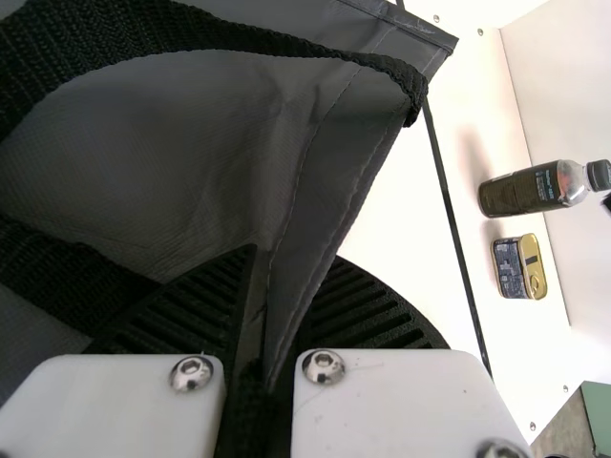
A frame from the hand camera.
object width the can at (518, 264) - 7 centimeters
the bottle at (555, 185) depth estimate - 49 centimeters
